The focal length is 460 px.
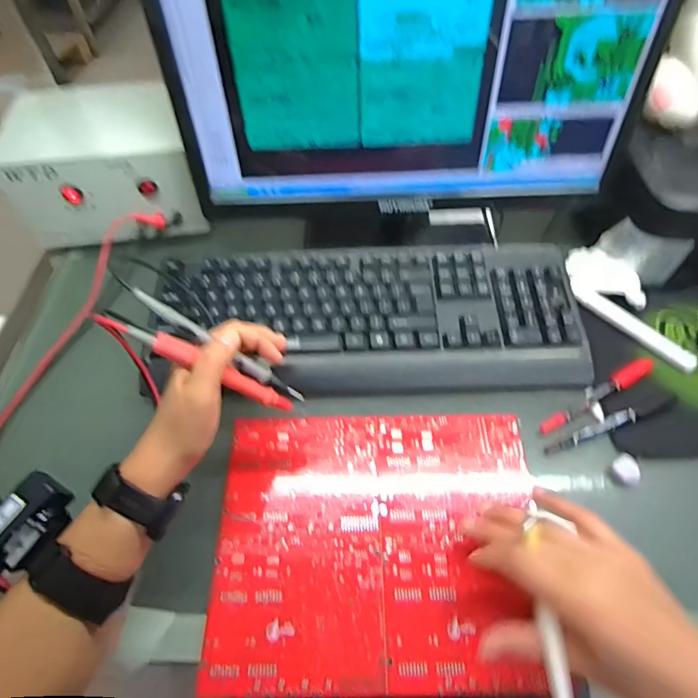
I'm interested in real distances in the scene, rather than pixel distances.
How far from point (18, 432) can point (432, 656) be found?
40.5cm

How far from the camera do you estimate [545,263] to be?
48.5 centimetres

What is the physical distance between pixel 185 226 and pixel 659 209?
0.50 metres

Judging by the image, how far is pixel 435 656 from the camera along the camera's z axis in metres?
0.32

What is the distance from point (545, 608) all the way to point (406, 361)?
0.23 metres

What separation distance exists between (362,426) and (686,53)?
455 mm

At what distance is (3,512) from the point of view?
1.022 ft

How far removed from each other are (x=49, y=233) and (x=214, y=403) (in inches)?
14.04

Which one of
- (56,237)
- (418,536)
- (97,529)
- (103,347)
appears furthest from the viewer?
(56,237)

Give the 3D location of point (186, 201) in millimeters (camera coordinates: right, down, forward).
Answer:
(-184, -167, 526)

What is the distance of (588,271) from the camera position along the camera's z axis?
510mm

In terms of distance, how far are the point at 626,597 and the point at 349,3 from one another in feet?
1.52

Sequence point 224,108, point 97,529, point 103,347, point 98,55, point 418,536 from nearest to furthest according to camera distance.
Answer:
point 97,529 → point 418,536 → point 224,108 → point 103,347 → point 98,55

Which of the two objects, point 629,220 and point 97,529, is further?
point 629,220

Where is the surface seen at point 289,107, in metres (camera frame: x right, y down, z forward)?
(-0.055, -0.223, 0.427)

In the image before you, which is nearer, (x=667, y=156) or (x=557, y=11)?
(x=557, y=11)

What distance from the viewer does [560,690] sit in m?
0.26

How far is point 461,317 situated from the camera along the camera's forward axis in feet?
1.50

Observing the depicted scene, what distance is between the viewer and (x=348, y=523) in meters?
0.38

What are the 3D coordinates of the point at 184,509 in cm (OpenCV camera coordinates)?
(-14.0, 13.7, 39.4)

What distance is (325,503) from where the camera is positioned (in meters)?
0.39

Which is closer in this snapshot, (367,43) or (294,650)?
(294,650)

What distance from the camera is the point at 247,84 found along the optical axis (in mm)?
414
